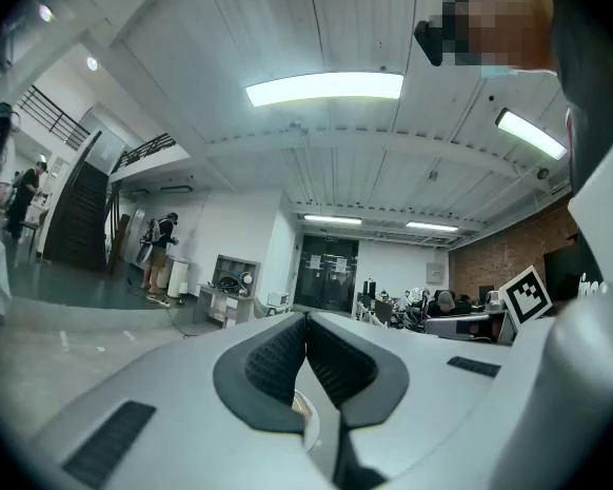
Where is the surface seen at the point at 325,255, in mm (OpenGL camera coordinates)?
(672, -367, -5481)

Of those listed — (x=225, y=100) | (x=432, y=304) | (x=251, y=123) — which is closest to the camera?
(x=225, y=100)

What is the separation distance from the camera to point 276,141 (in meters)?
1.91

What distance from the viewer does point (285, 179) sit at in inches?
121.20

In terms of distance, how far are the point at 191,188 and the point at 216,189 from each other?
69.8 centimetres

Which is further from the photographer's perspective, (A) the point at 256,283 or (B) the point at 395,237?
(B) the point at 395,237

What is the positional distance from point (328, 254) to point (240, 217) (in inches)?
126.58

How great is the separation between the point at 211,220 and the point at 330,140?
318.5cm

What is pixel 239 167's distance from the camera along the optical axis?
2795 mm

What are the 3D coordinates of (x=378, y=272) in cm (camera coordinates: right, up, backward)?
(236.7, -91.9, -498.0)

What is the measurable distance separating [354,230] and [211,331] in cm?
473.1

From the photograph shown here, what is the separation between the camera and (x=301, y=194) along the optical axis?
358.5 cm

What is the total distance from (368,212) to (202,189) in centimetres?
451.1

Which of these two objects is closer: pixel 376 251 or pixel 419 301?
pixel 419 301

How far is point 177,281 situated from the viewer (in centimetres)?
267.4

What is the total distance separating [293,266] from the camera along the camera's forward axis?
529.4 centimetres

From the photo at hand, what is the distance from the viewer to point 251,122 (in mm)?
1770

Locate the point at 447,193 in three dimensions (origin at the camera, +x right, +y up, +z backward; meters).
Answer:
(2.802, 0.985, -2.474)

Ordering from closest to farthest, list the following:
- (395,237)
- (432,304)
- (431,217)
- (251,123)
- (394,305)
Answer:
(251,123) → (432,304) → (394,305) → (431,217) → (395,237)

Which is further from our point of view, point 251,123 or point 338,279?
point 338,279

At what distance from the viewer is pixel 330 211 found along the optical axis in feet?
12.91

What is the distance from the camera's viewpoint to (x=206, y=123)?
5.791ft

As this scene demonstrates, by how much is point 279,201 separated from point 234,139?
1509 millimetres
